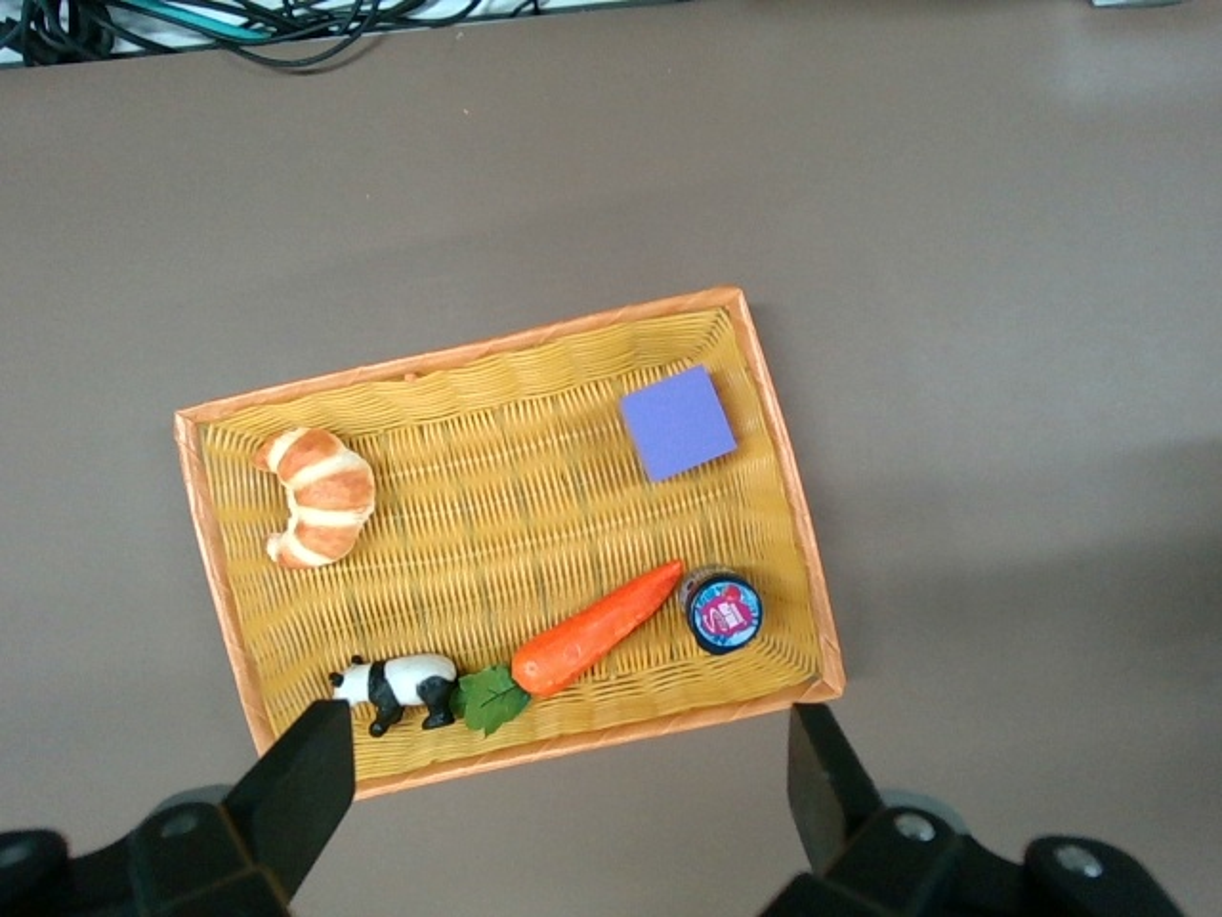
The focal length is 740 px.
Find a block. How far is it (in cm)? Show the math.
Pixel: (676, 421)
Opposite edges: (635, 441), (720, 406)
Size in the image = √((720 − 635)² + (441 − 406)²) = 92 px
Real size ≈ 6.0 cm
Distance = focal length × real size ÷ size in the image = 740 × 6.0 ÷ 92 = 48.3 cm
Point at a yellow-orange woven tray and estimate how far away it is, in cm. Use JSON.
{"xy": [520, 507], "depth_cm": 55.1}
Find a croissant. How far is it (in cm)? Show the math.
Pixel: (325, 476)
Opposite edges: (308, 429), (326, 561)
Size in the image = √((326 − 308)² + (561 − 429)²) = 133 px
Real size ≈ 9.3 cm
Distance = focal length × real size ÷ size in the image = 740 × 9.3 ÷ 133 = 51.7 cm
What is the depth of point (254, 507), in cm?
52.7
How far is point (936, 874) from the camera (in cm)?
9.4
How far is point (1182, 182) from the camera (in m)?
0.56
